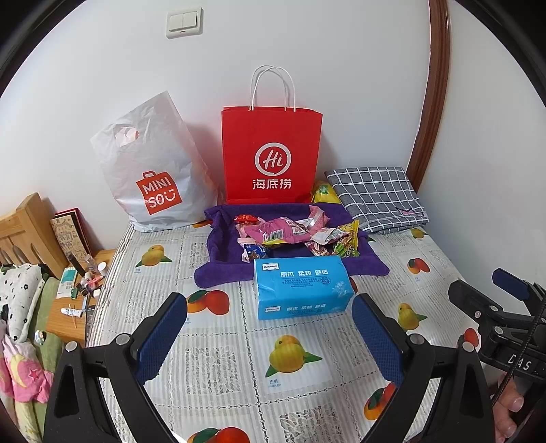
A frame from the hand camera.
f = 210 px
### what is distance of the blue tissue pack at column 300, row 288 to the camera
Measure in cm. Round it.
Around 31 centimeters.

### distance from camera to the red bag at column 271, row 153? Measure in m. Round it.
The red bag at column 271, row 153 sits about 0.45 meters away.

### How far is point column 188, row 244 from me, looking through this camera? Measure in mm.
Looks like 448 millimeters.

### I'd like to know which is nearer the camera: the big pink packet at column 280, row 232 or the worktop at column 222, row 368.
Pretty sure it's the worktop.

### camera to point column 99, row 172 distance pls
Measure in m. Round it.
Approximately 0.46 meters.

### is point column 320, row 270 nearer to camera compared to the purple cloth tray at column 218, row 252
yep

